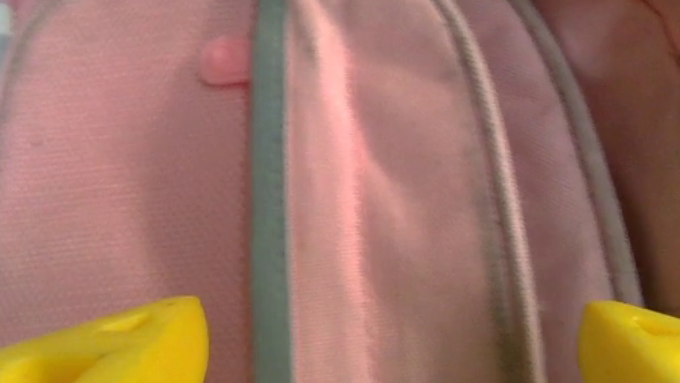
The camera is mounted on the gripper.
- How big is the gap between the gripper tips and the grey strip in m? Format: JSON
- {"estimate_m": 0.048}
